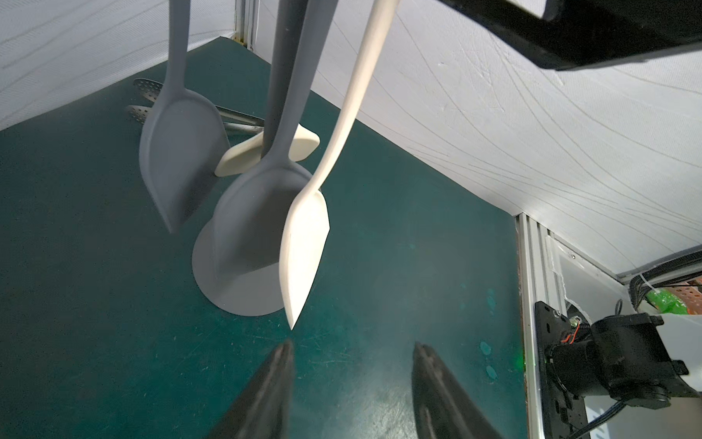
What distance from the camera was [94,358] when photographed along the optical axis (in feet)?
0.745

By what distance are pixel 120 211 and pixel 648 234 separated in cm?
87.9

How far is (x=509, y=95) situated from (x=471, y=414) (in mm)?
520

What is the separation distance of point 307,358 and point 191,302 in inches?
5.29

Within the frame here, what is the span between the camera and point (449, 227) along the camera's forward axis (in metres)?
0.477

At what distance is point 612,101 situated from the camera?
0.400 meters

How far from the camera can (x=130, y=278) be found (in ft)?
0.867

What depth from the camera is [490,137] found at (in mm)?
505

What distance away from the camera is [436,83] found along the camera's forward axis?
47.9 centimetres

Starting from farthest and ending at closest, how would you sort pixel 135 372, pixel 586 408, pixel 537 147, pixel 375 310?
pixel 537 147 > pixel 586 408 > pixel 375 310 > pixel 135 372

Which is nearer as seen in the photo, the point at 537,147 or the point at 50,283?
the point at 50,283

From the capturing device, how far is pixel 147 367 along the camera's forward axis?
237 millimetres

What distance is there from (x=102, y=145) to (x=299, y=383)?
351 mm

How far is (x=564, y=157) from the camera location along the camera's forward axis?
47.9cm

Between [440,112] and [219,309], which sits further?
[440,112]

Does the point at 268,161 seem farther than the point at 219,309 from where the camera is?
No

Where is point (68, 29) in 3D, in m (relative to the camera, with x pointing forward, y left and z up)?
(0.301, 0.329, 0.207)

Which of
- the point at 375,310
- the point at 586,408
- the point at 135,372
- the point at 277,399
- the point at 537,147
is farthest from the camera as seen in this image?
the point at 537,147

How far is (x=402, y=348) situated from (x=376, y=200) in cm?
21.5

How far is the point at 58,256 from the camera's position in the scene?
25.1 centimetres

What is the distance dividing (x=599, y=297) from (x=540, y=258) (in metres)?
0.145

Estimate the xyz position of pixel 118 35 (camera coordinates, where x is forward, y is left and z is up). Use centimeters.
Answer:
(35.1, 31.6, 23.4)

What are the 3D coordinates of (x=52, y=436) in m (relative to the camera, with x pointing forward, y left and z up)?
(0.199, 0.223, -0.152)
